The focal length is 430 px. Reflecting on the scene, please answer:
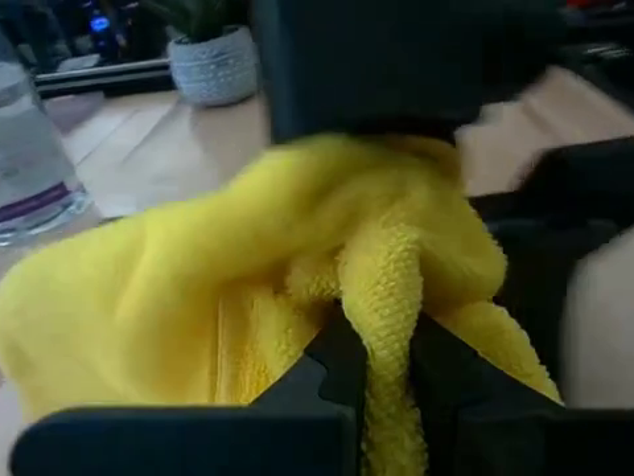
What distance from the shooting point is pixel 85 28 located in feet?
13.70

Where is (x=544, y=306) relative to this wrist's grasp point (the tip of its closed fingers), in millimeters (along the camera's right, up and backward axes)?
(59, -2, -27)

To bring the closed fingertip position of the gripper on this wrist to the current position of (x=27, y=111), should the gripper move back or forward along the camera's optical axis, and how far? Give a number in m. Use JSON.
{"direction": "forward", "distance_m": 0.176}

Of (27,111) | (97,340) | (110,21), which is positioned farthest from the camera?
(110,21)

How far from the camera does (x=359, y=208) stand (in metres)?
0.09

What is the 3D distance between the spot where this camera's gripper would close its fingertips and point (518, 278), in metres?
0.05

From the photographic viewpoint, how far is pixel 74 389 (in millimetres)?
126

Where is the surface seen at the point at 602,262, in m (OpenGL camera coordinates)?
(0.149, -0.013, -0.214)

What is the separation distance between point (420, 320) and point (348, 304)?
0.68 inches

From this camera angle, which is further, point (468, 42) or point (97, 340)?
point (97, 340)

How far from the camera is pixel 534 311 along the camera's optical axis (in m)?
0.14

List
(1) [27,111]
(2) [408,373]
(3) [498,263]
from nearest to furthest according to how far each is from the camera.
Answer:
(2) [408,373] → (3) [498,263] → (1) [27,111]

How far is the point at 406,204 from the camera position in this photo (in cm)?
9.2

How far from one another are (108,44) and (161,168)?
4.68m

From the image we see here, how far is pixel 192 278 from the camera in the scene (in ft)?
0.34

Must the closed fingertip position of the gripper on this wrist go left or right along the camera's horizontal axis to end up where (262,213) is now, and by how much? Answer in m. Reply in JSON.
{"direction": "left", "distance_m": 0.028}

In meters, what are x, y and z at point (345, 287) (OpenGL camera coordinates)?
(0.006, -0.010, -0.088)

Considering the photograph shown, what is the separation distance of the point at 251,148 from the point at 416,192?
31.5 cm

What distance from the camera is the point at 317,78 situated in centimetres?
9.3

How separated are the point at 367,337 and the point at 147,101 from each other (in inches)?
22.09

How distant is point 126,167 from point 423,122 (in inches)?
14.15

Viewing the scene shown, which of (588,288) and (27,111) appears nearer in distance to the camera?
(588,288)

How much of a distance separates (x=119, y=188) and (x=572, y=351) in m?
0.34

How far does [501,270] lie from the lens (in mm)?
98

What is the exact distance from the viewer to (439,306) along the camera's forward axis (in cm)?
9.1

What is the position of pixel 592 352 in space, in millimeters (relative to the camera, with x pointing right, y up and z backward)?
(116, -48, -173)
